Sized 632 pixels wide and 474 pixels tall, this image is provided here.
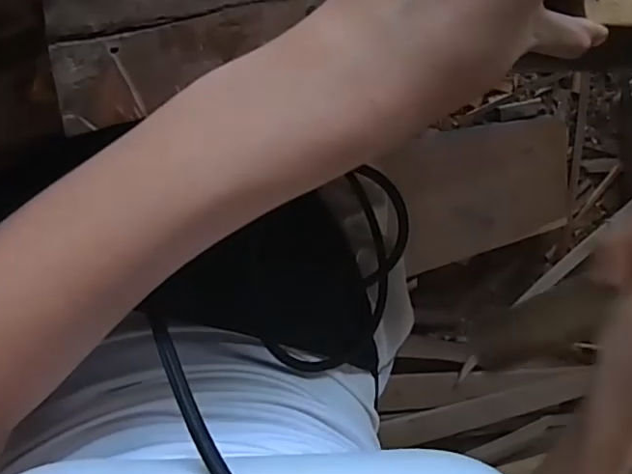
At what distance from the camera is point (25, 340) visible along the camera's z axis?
0.535 ft

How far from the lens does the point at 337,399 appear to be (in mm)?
308

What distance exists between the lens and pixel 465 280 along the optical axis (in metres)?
1.173

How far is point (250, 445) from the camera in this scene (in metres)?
0.240

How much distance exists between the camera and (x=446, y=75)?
0.549 ft

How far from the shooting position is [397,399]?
124.7 cm

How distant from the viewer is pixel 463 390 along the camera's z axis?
4.096 ft

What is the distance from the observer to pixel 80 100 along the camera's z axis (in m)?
0.175

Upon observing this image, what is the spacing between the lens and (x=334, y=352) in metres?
0.325
